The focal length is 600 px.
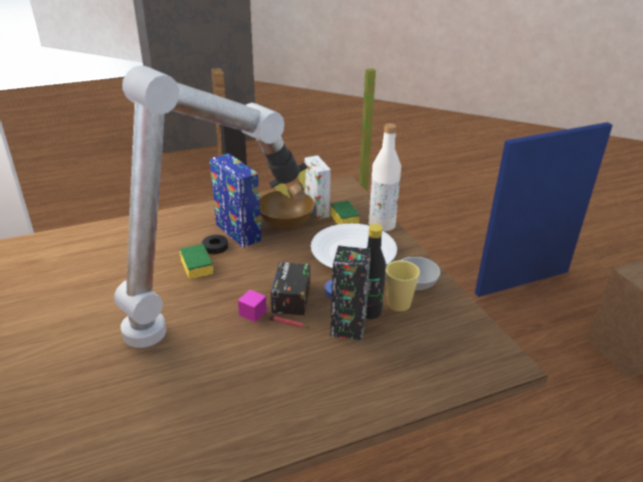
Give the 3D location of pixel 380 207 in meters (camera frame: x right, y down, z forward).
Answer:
(0.162, -0.093, 1.655)

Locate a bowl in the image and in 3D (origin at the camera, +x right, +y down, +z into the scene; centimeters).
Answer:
[284, 209], at (-10.7, -9.3, 176.3)

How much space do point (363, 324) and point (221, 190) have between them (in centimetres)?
56.3

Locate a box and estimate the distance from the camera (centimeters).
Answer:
(236, 199), 154.6 centimeters

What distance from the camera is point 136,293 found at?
1.239 meters

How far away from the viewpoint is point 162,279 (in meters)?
1.494

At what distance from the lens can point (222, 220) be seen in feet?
5.453

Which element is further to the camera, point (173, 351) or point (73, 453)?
point (173, 351)

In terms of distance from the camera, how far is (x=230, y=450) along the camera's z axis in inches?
42.54

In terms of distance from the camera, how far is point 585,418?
2299mm

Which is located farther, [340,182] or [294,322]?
[340,182]

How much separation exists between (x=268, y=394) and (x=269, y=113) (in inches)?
23.02

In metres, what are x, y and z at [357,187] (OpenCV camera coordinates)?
(0.113, -0.171, 1.908)

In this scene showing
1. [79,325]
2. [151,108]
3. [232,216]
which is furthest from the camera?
[232,216]

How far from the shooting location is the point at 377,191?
1.634 m

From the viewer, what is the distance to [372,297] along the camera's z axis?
1347 mm

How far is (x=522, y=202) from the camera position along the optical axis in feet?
8.741

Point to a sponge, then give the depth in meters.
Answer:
(196, 261), 1.501 meters

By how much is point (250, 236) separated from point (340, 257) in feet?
1.442

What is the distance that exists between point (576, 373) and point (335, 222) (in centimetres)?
140.8
